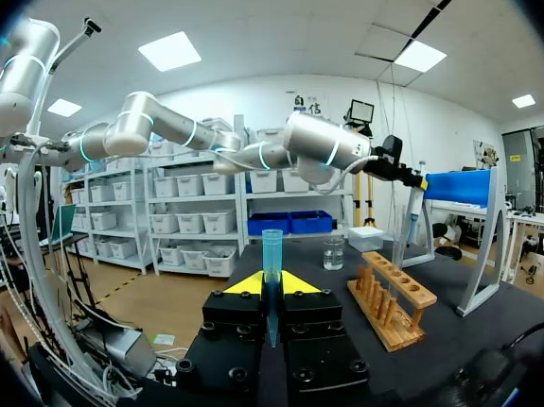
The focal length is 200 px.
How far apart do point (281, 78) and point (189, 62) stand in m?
1.281

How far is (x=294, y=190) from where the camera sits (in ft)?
6.322

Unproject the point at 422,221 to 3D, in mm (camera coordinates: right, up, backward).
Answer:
(2273, -282, -2388)

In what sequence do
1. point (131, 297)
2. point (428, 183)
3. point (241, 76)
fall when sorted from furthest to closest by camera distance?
point (241, 76), point (131, 297), point (428, 183)

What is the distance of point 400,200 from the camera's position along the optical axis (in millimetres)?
2450

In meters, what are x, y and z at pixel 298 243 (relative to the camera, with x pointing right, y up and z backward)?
(0.116, -0.175, -0.863)

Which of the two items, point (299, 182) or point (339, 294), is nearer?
point (339, 294)

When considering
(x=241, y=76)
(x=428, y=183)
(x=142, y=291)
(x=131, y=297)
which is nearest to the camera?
(x=428, y=183)

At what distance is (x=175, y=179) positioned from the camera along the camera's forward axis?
6.963 ft

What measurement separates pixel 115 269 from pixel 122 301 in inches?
40.77

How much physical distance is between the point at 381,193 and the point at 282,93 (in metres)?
1.937

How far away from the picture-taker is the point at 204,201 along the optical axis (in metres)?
2.516

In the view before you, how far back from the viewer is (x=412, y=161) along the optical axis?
2.418m

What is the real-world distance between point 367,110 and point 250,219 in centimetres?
167.4

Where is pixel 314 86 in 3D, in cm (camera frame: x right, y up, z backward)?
(59.4, 164.1, -240.9)

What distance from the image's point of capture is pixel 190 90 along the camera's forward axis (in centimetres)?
247.0

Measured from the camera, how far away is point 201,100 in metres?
2.473

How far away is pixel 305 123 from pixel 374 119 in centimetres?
265.1

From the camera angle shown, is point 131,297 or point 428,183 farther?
point 131,297

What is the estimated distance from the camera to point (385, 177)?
1.358 feet

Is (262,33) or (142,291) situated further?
(142,291)

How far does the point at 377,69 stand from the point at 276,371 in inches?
124.73

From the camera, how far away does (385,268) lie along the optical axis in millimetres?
321
